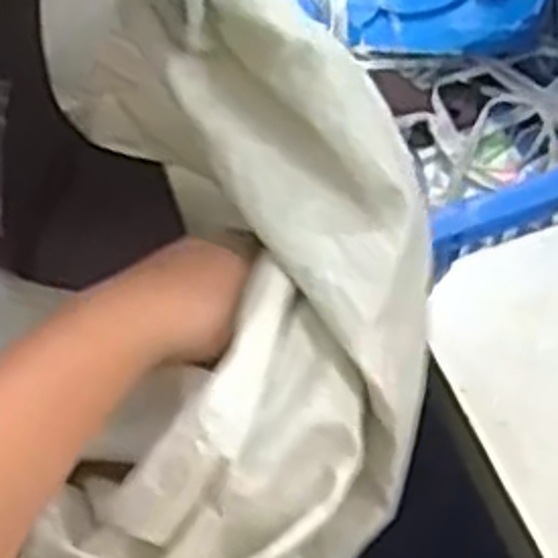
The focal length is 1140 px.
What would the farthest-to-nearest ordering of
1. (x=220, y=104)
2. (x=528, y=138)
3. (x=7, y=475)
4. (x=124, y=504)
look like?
1. (x=528, y=138)
2. (x=220, y=104)
3. (x=124, y=504)
4. (x=7, y=475)

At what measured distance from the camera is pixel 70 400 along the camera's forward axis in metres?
0.455

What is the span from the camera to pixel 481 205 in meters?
0.656

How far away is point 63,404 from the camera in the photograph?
45.1 cm

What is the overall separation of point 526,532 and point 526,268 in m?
0.146

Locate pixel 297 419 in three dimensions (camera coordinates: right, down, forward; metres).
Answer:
(0.008, 0.062, 0.501)

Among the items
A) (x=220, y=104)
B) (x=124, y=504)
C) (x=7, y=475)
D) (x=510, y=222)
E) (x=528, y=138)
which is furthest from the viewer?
(x=528, y=138)

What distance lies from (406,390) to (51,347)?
16.1 cm

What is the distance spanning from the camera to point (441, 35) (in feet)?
2.725

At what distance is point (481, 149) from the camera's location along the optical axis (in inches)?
32.49

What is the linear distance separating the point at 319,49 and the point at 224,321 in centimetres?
12.5

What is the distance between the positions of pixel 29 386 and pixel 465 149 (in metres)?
0.458

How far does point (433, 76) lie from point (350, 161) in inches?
14.69

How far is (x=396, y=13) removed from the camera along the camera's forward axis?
83.9cm

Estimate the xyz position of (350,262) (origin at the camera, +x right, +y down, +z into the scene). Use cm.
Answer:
(3.1, -0.7, 50.4)

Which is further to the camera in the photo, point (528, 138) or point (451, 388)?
point (528, 138)

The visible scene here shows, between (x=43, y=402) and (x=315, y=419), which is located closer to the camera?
(x=43, y=402)

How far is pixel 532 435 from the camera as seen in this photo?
541 mm

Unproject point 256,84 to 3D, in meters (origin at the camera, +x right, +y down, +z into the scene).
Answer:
(-0.010, -0.088, 0.526)

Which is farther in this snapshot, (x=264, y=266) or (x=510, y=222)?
(x=510, y=222)

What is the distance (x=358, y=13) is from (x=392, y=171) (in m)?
0.366

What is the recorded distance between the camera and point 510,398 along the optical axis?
0.554 metres

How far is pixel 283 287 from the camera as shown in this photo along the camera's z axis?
512 mm
